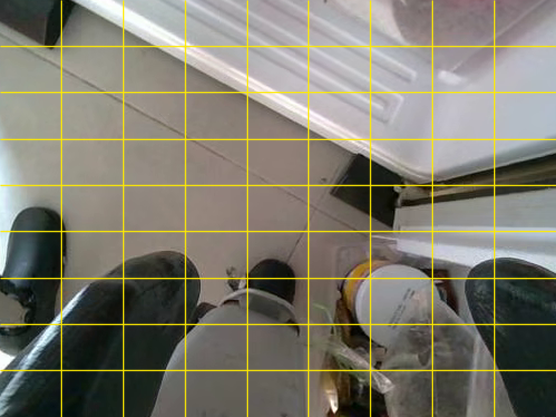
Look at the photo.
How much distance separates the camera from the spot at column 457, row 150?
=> Roughly 45.4 cm.
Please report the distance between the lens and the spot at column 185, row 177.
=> Roughly 63.9 cm.
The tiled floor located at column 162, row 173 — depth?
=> Roughly 64.0 cm.
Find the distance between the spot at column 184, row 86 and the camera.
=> Roughly 63.6 cm.
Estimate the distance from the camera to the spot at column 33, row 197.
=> Roughly 64.4 cm.
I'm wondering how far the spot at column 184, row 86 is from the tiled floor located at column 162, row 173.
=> Roughly 12.5 cm.
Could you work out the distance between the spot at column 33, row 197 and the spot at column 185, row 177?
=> Roughly 21.5 cm.
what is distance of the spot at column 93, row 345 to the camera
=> Roughly 6.3 cm.
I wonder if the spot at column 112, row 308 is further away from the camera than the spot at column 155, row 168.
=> No.
